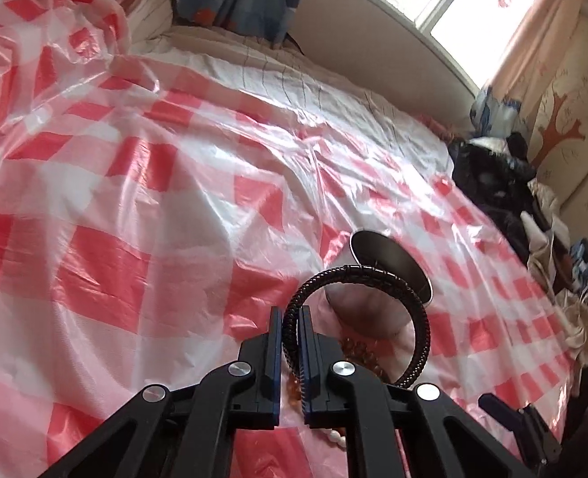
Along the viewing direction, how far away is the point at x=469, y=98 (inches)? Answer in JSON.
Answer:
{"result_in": 44.4}
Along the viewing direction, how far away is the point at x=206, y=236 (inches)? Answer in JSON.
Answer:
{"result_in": 7.1}
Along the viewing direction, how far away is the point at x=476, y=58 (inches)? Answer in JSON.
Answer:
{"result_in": 39.4}
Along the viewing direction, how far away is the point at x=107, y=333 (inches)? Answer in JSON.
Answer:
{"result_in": 4.6}
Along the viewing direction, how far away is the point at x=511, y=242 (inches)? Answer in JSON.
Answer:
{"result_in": 24.9}
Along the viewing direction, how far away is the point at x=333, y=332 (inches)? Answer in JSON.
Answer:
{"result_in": 8.3}
